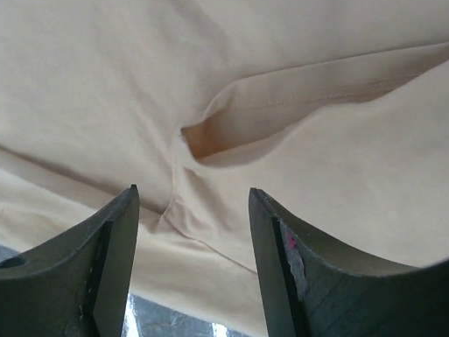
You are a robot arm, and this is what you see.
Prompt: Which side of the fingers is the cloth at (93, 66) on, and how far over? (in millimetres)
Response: 74 millimetres left.

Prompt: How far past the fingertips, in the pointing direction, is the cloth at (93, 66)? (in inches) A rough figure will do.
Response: About 5 inches.

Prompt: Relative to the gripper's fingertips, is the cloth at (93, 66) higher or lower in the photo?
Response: Higher.

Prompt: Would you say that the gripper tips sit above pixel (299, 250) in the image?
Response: Yes.

